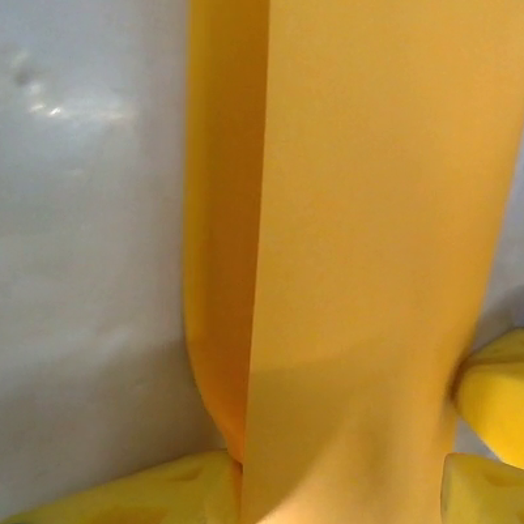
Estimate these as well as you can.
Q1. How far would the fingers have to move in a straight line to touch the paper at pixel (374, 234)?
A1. 46 mm

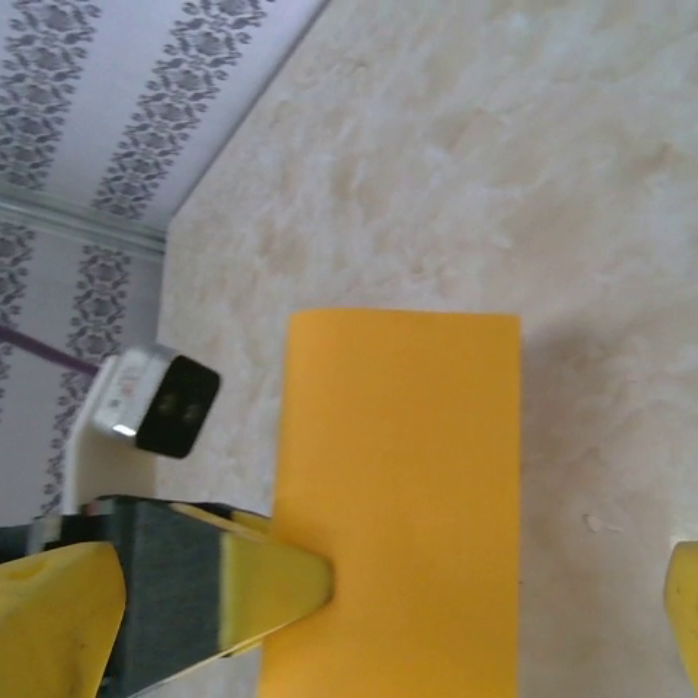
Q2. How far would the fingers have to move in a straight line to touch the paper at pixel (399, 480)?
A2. 109 mm

